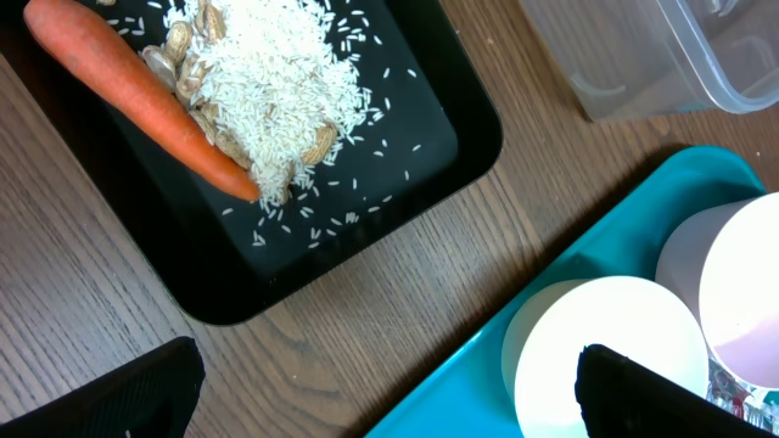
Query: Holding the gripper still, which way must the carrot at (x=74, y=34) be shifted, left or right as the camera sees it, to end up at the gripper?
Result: right
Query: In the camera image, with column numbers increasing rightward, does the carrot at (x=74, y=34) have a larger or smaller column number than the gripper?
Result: smaller
